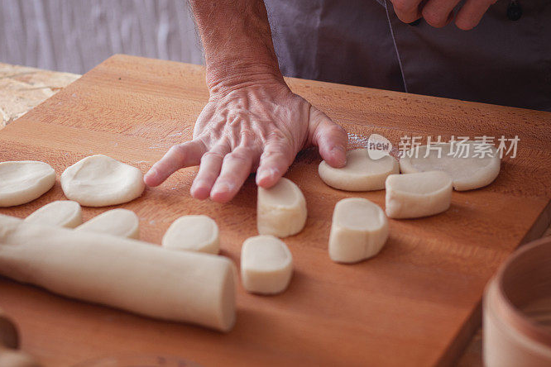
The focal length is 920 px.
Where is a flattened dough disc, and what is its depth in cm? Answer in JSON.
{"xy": [454, 164], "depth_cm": 82.8}
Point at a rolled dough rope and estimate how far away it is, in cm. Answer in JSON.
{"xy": [90, 266], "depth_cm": 67.6}
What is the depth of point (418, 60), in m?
1.027
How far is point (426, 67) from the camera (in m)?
1.026
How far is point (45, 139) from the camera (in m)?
0.914
